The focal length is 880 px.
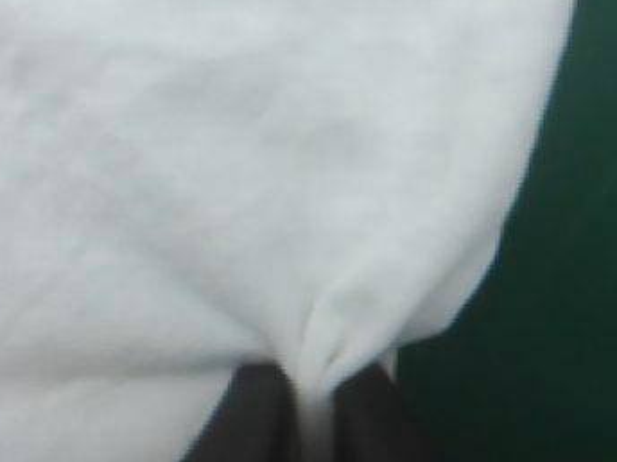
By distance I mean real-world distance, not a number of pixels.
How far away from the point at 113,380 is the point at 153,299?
0.013m

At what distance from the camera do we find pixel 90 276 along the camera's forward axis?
12.6 cm

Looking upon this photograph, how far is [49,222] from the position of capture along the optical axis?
12.7 cm

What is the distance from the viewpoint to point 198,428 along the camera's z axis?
0.425 ft

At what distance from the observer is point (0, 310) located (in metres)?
0.126

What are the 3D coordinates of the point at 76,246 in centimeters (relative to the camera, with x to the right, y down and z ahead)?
(-3.3, 0.2, 12.6)

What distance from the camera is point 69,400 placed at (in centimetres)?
12.6

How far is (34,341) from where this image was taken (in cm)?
12.5

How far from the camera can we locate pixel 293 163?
0.127 m

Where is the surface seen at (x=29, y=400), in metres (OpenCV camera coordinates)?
(-0.039, 0.024, 0.126)

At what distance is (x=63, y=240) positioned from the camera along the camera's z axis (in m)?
0.127

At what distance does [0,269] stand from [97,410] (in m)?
0.024

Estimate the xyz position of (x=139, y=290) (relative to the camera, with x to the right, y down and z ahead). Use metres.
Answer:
(-0.024, 0.008, 0.126)

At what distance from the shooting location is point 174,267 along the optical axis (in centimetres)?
12.6
